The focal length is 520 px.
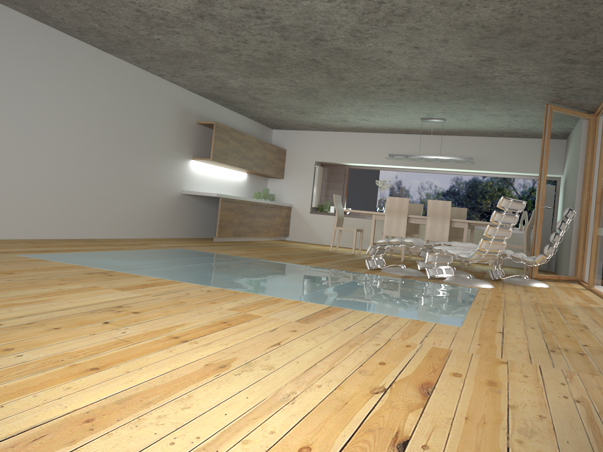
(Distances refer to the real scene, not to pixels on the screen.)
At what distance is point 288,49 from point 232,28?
0.76 m

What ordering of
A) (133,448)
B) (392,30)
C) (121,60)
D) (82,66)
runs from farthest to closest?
1. (121,60)
2. (82,66)
3. (392,30)
4. (133,448)

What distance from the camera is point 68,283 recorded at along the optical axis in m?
3.28

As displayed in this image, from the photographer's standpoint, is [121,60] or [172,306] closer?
[172,306]

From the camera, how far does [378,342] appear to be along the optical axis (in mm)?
2500

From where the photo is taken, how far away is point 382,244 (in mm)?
6190

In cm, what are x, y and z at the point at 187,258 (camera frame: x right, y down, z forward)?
(-122, 51, 559)

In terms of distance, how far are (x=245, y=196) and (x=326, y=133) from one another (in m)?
2.24

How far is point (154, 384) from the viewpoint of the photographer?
1629mm

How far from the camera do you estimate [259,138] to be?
11187 millimetres

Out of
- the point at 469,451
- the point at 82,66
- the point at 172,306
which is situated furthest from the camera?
the point at 82,66

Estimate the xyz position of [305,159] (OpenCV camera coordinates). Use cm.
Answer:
(8, -112, 1147)

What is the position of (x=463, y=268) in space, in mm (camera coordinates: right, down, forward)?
(2520, 906, 8108)

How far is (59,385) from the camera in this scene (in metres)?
1.54

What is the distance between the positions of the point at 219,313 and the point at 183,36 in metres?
4.06

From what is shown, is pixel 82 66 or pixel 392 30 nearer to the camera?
pixel 392 30

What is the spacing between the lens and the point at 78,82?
644 centimetres

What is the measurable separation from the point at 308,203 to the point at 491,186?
3789 millimetres

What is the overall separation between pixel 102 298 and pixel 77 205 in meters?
4.09

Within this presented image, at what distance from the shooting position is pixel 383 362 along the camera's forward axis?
216 cm

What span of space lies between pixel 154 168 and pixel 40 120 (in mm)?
2158

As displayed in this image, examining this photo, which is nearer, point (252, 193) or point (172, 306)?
point (172, 306)

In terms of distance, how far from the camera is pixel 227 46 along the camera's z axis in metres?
6.09
